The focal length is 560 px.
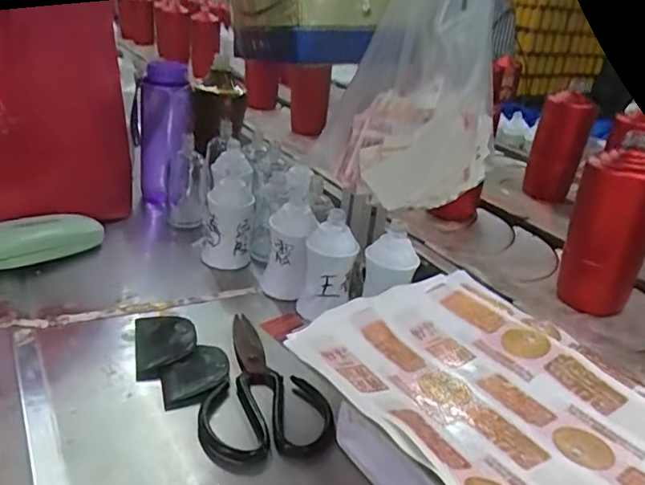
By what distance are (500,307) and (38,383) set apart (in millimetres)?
409

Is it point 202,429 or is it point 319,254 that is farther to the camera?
point 319,254

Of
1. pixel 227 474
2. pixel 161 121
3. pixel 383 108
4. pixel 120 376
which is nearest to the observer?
pixel 227 474

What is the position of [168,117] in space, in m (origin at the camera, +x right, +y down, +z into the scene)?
(-0.240, -0.194, 0.873)

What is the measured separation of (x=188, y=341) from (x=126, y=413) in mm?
94

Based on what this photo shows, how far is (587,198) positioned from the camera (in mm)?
599

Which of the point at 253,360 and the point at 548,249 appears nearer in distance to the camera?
the point at 253,360

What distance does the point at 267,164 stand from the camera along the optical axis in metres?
0.792

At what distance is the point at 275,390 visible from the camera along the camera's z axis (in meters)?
0.488

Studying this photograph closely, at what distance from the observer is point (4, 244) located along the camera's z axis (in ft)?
1.879

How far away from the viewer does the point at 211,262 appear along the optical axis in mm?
684

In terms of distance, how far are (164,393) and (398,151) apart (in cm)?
29.7

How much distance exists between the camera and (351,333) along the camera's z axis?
481 mm

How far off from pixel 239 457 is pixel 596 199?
44.4 centimetres

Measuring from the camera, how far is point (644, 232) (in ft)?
1.961

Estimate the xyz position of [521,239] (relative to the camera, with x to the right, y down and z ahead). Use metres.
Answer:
(0.282, -0.004, 0.793)

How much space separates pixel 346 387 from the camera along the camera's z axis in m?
0.409

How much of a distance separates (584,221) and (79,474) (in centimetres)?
53.7

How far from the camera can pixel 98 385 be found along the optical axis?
0.465 meters

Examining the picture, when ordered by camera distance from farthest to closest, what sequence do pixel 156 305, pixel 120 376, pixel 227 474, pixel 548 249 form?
pixel 548 249
pixel 156 305
pixel 120 376
pixel 227 474

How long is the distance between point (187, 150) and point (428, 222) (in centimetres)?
36.1

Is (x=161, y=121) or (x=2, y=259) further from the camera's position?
(x=161, y=121)

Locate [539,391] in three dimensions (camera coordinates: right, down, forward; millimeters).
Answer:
(173, 118, 447)
